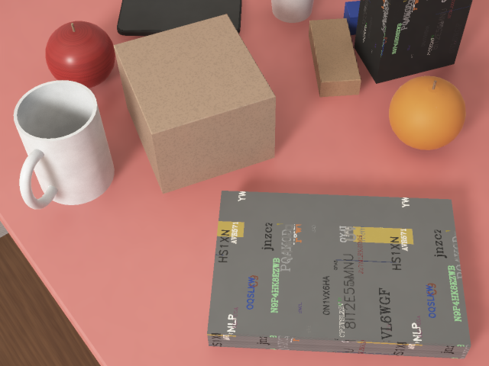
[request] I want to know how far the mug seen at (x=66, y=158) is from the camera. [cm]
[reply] Looks like 65.8 centimeters.
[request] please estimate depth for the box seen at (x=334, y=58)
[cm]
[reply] 79.7 centimeters.
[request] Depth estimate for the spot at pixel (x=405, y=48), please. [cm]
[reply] It's 77.3 centimeters away.
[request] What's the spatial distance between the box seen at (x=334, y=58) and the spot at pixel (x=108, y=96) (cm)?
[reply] Around 25.3 centimeters, point to point.
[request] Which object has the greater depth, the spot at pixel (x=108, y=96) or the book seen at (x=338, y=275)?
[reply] I think the spot at pixel (x=108, y=96).
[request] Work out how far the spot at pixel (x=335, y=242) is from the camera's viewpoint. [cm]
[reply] 65.2 centimeters.
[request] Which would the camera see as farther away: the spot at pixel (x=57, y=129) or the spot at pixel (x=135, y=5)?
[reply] The spot at pixel (x=135, y=5) is deeper.
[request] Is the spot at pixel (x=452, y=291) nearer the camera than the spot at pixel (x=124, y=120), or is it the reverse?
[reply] That would be the spot at pixel (x=452, y=291).
